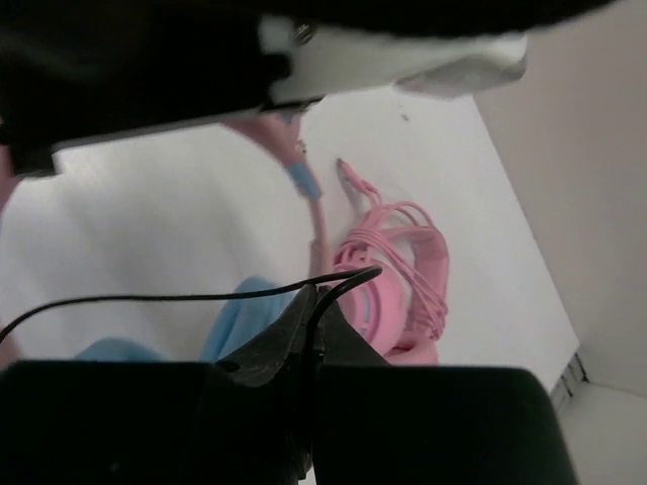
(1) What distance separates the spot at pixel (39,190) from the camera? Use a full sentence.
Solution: The spot at pixel (39,190) appears at a camera distance of 31.7 centimeters.
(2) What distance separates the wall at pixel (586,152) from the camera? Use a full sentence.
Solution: The wall at pixel (586,152) appears at a camera distance of 52.1 centimeters.
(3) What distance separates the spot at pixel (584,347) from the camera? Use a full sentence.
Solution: The spot at pixel (584,347) appears at a camera distance of 71.9 centimeters.
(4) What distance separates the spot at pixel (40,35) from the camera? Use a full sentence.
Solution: The spot at pixel (40,35) appears at a camera distance of 6.5 centimeters.
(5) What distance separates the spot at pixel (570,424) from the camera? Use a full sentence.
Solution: The spot at pixel (570,424) appears at a camera distance of 70.9 centimeters.
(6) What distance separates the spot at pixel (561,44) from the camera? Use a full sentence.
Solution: The spot at pixel (561,44) appears at a camera distance of 47.1 centimeters.
